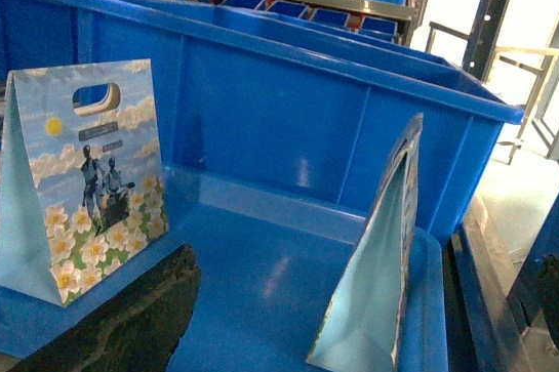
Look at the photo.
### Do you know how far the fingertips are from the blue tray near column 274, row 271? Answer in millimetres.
Around 272 millimetres to the blue tray near column 274, row 271.

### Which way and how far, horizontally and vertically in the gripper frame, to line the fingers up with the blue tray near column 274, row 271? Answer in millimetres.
You'd move 61 millimetres left and 189 millimetres down.

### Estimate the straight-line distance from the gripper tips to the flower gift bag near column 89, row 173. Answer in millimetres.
Around 260 millimetres, I'd say.

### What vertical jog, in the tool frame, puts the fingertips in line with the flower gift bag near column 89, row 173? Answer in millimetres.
The gripper should go 80 millimetres down.

